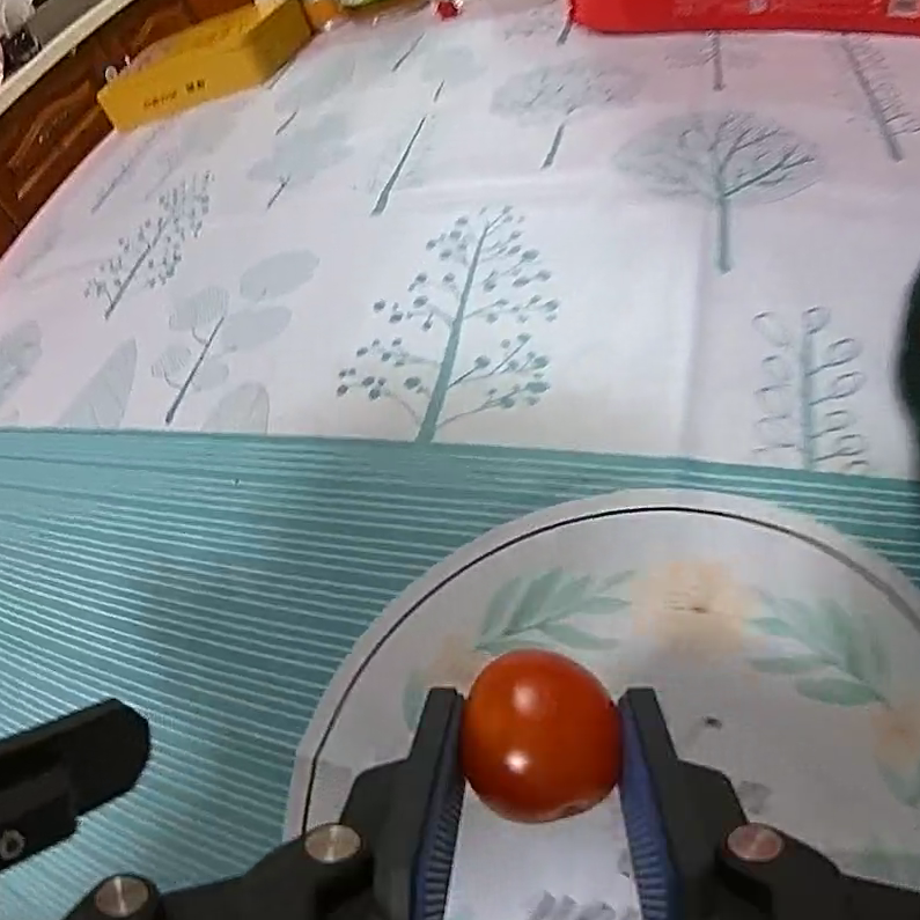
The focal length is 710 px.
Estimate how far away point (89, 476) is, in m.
0.269
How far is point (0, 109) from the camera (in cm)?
85.4
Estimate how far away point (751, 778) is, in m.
0.167
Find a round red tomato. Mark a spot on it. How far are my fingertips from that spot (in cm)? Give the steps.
Where the fingertips would meet: at (546, 719), depth ≈ 12.9 cm
Round red tomato: at (539, 733), depth ≈ 10.3 cm
Ahead = object depth - fingertip depth = 10.3 - 12.9 = -2.6 cm
Right of the fingertips ≈ -0.1 cm
Down from the fingertips ≈ -0.5 cm
Distance = sqrt(ahead^2 + right^2 + down^2) = sqrt((-2.6)^2 + (-0.1)^2 + (-0.5)^2) = 2.6 cm
